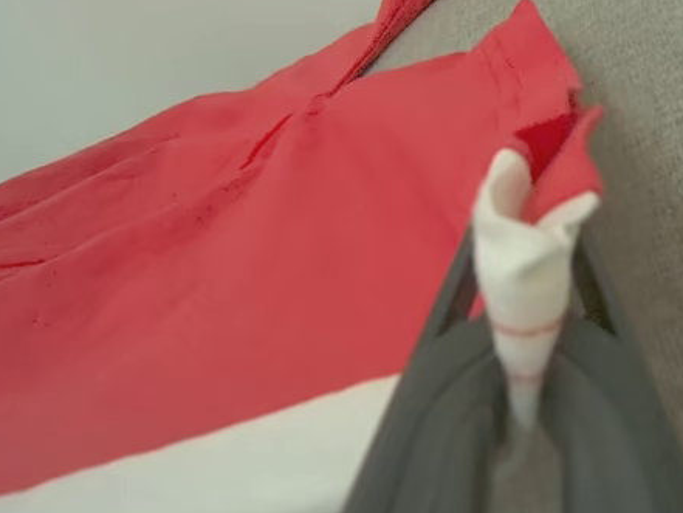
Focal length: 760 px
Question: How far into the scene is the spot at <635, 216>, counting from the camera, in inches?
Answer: Approximately 5.7 in.

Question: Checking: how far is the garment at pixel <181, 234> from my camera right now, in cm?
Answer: Approximately 25.2 cm.

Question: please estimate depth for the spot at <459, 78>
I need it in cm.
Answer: Approximately 21.6 cm.

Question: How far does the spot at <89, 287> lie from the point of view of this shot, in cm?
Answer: Approximately 25.7 cm.

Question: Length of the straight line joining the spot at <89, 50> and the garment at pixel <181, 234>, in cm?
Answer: Approximately 32.8 cm.

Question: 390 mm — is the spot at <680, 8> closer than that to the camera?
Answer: Yes.

